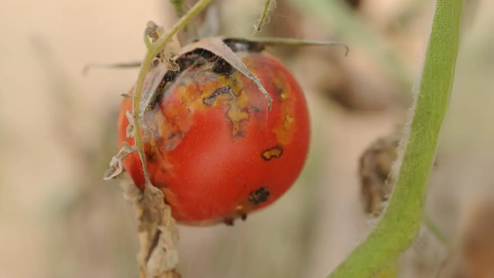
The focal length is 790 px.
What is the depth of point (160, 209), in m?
0.20
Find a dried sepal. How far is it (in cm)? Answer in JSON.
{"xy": [229, 58], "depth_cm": 19.2}
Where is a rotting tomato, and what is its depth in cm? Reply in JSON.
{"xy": [221, 136], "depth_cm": 19.5}
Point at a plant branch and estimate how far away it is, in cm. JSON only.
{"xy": [163, 43], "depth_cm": 17.9}
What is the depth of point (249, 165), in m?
0.20
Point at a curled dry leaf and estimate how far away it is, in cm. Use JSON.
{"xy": [380, 171], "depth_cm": 24.3}
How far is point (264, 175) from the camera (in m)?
0.20
